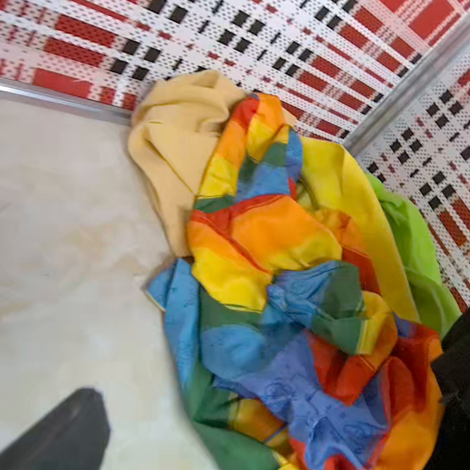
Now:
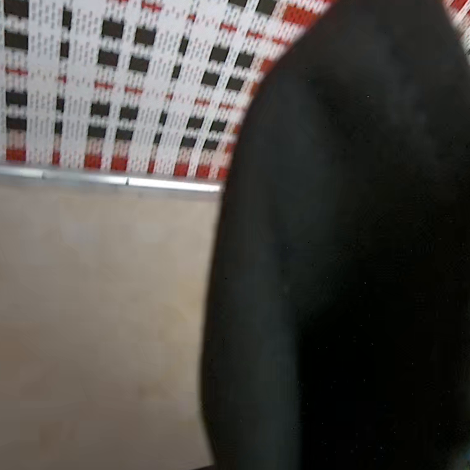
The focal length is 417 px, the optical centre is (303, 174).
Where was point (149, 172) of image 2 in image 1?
out of view
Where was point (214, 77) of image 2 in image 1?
out of view
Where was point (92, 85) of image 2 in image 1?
out of view
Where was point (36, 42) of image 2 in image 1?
out of view
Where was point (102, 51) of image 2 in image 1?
out of view
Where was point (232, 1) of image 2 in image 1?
out of view
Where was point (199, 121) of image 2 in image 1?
out of view
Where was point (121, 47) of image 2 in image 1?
out of view
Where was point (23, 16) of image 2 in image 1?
out of view
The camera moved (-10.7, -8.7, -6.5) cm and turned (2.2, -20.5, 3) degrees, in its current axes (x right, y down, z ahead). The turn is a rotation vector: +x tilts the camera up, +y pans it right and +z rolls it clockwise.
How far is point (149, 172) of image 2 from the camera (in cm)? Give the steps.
Match in image 1: out of view, so can't triangulate
Depth ≈ 56.6 cm
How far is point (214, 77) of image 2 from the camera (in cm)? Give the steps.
Match in image 1: out of view, so can't triangulate
Depth ≈ 49.1 cm
